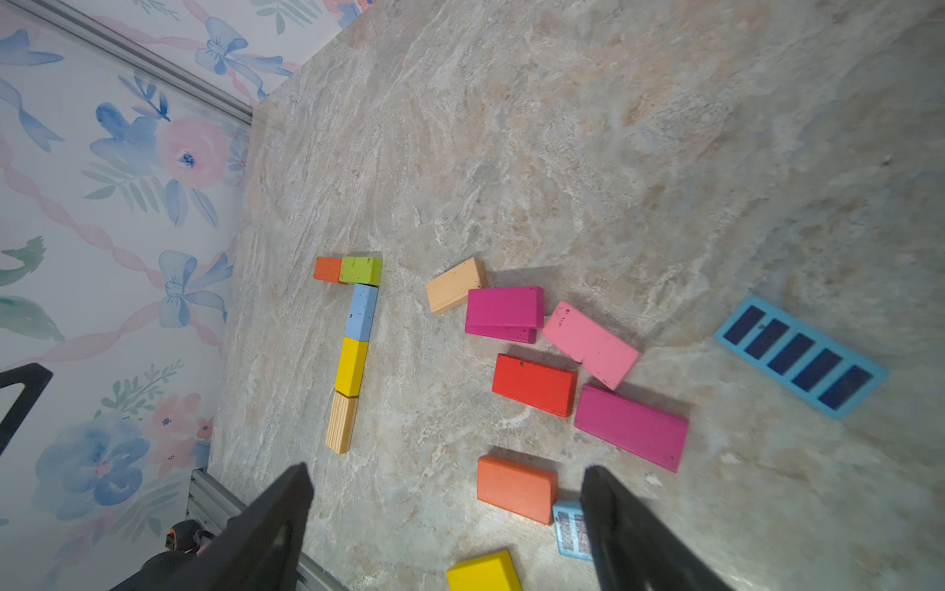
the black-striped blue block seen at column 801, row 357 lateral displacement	right: 18 centimeters
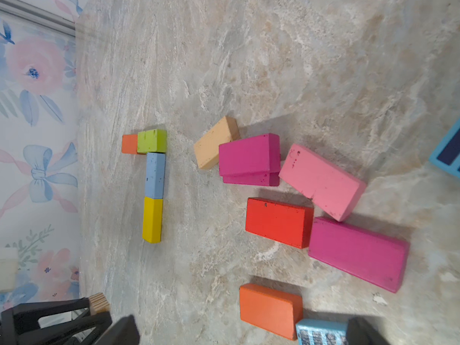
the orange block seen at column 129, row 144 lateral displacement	left: 19 centimeters
